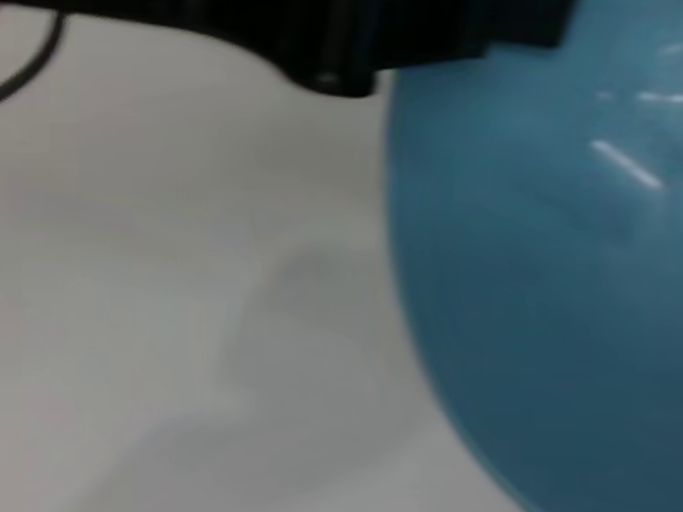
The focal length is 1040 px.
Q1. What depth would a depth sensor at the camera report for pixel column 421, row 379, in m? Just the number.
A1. 0.339

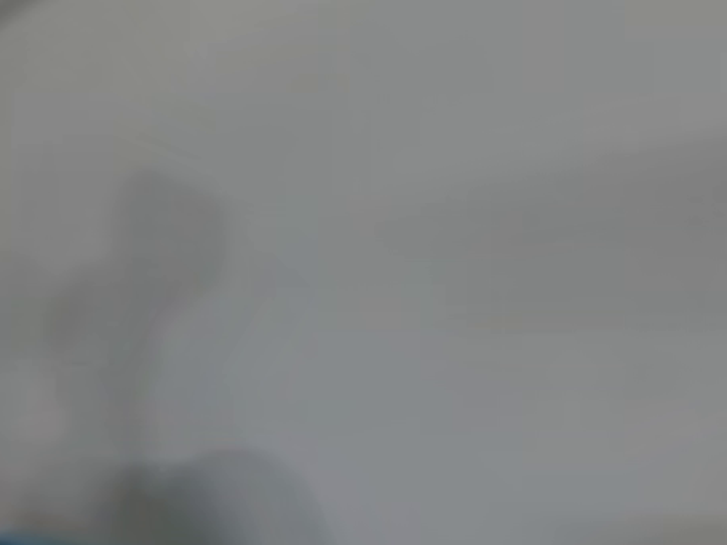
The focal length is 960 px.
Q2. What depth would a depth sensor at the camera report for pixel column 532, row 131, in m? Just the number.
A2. 0.309

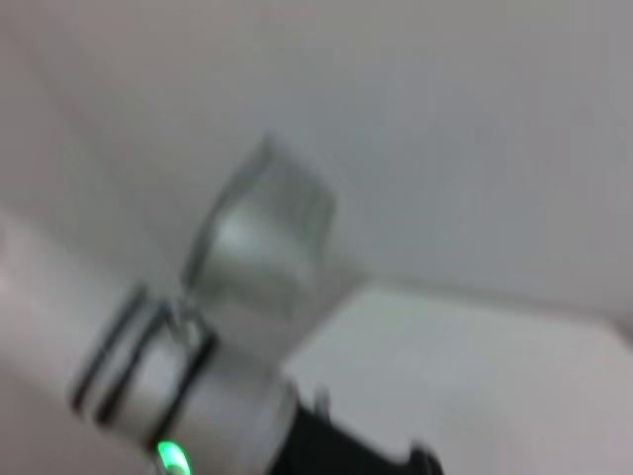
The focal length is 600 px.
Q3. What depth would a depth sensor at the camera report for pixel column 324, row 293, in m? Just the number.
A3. 0.978

